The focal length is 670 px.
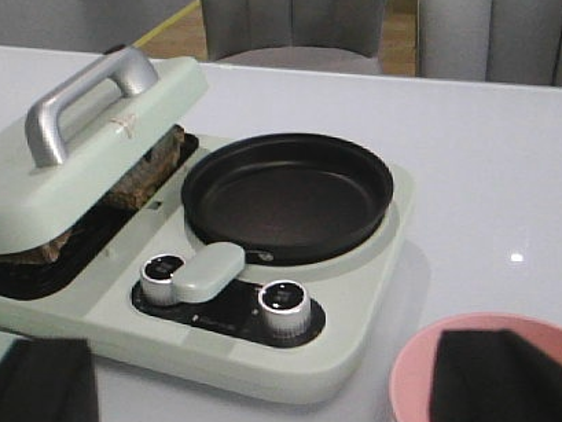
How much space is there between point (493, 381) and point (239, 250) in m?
0.34

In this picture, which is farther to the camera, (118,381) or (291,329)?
(118,381)

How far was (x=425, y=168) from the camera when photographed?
689mm

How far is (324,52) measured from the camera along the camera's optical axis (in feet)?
5.77

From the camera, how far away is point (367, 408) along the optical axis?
0.44 meters

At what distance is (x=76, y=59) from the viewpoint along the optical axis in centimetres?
99.0

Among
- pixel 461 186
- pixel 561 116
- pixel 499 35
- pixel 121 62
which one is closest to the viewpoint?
pixel 121 62

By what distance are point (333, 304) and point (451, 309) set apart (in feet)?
0.41

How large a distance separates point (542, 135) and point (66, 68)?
640 millimetres

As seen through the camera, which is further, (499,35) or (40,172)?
(499,35)

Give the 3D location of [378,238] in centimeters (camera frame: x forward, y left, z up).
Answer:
(48.9, -7.0, -2.0)

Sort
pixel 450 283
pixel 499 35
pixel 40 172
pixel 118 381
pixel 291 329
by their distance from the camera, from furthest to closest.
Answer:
pixel 499 35
pixel 450 283
pixel 118 381
pixel 40 172
pixel 291 329

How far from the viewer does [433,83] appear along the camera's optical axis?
0.86 metres

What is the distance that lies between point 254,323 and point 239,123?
410mm

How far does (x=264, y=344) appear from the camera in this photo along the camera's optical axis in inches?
16.13

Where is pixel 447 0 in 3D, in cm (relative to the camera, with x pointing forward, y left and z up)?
(118.5, -28.7, 36.4)

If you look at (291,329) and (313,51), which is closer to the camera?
(291,329)

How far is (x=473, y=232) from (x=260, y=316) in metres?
0.25

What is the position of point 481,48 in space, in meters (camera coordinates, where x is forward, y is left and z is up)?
(1.238, -0.360, 0.292)

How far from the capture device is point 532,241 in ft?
1.91

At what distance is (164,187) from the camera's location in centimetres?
56.2

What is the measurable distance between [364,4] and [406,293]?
49.56 inches

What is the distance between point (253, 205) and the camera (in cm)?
54.0
